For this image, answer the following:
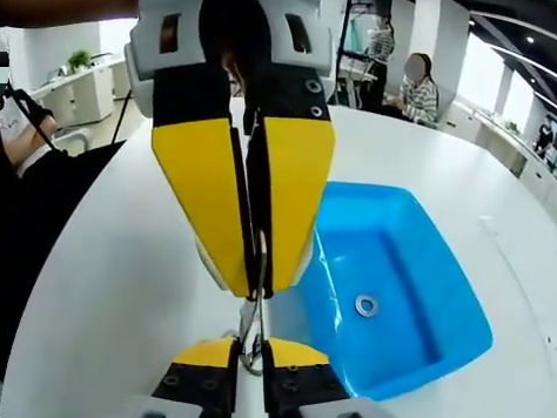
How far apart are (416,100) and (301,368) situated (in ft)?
7.533

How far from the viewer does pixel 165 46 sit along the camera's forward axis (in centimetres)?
6.4

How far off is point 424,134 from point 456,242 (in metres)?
0.481

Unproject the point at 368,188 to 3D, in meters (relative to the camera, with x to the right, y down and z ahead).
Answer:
(0.082, -0.020, 0.217)

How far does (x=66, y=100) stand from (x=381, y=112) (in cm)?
371.0

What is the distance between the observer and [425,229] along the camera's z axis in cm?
19.2

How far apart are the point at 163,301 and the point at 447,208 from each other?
1.251ft

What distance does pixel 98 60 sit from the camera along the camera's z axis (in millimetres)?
2617

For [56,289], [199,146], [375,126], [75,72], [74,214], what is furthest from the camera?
[75,72]

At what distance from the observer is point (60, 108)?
214.8cm

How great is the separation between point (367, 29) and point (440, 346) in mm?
1925

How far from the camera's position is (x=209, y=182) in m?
0.059

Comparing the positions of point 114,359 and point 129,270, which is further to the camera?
point 129,270

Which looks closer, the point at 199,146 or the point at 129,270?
the point at 199,146

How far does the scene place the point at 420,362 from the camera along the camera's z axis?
0.453 feet

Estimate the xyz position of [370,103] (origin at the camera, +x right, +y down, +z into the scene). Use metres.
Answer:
(0.870, -0.981, 2.058)

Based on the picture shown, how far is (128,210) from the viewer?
0.228 meters

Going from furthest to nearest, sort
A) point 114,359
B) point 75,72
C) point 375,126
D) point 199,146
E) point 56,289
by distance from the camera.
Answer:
1. point 75,72
2. point 375,126
3. point 56,289
4. point 114,359
5. point 199,146

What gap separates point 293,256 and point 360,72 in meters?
2.217

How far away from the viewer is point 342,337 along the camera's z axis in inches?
6.04

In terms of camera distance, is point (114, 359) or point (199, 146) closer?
point (199, 146)

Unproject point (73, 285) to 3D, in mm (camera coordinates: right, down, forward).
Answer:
(-170, 62, 148)

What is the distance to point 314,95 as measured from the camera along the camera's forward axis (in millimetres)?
70
